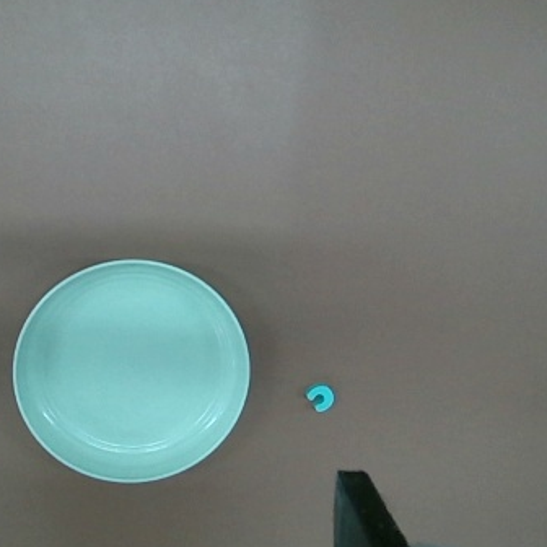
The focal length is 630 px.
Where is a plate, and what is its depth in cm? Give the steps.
Location: (132, 362)
Opposite edges: (13, 371), (248, 371)
Apparent span = 248 − 13 = 235 px
True span ≈ 19.7 cm
Depth = focal length × true span / apparent span = 630 × 19.7 / 235 = 52.8 cm
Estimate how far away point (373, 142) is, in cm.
53.7
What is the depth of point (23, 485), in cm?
56.6
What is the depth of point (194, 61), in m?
0.515
